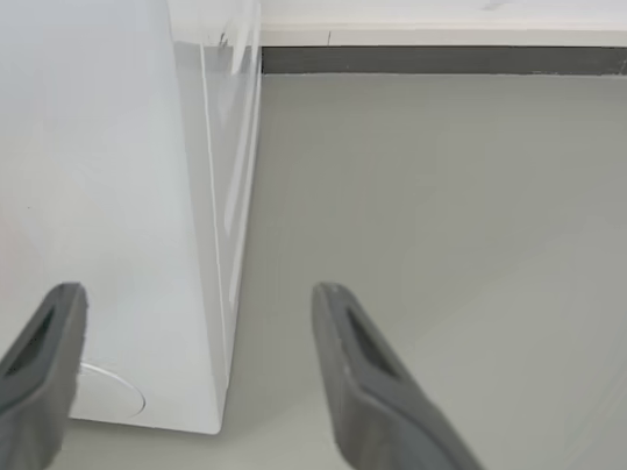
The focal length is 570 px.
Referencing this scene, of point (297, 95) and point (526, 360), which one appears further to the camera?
point (297, 95)

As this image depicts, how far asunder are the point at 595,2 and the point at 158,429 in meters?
0.750

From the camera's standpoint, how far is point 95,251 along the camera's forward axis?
288 mm

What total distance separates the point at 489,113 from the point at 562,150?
10.3cm

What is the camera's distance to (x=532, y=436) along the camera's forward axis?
524 millimetres

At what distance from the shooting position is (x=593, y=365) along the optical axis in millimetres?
577

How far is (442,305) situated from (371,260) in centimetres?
8.7

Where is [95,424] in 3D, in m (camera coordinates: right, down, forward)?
(-0.196, 0.172, 0.489)

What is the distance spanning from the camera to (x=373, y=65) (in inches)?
34.84

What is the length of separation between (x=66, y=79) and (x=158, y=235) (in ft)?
0.301

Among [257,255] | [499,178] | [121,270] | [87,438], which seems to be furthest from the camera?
[499,178]

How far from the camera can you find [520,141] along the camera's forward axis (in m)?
0.795

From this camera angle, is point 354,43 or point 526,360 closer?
point 526,360

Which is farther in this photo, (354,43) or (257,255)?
(354,43)

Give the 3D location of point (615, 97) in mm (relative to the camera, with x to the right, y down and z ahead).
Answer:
(390, -181, 865)

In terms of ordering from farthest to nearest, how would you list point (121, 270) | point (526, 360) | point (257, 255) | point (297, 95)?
point (297, 95)
point (257, 255)
point (526, 360)
point (121, 270)

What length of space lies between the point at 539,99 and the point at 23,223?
751mm

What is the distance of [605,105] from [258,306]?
0.554m

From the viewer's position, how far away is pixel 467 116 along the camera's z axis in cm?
82.6

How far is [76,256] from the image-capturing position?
11.44 inches

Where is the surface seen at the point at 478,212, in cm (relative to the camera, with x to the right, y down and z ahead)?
(17.9, -2.5, 70.4)

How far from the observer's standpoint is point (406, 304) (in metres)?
0.611

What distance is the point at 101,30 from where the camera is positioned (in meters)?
0.197
